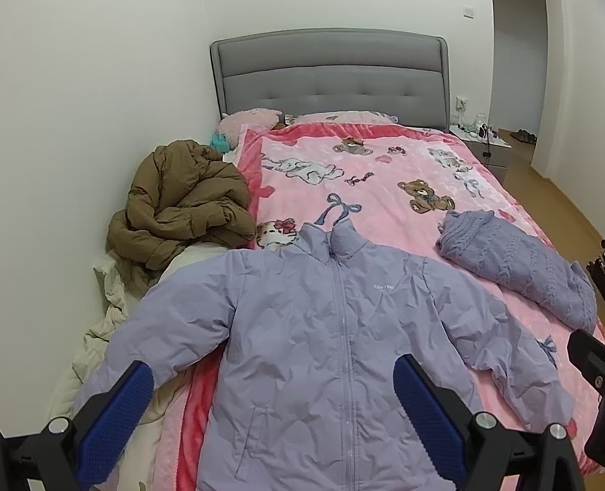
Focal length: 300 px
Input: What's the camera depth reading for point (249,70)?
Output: roughly 171.3 cm
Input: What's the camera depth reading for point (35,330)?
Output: roughly 40.5 cm
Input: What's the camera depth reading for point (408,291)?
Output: roughly 62.2 cm
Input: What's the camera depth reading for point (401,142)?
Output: roughly 143.4 cm
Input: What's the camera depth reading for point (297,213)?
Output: roughly 96.9 cm
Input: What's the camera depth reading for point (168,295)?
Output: roughly 51.1 cm
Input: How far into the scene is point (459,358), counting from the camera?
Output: roughly 50.3 cm
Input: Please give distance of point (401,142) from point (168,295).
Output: roughly 135.9 cm
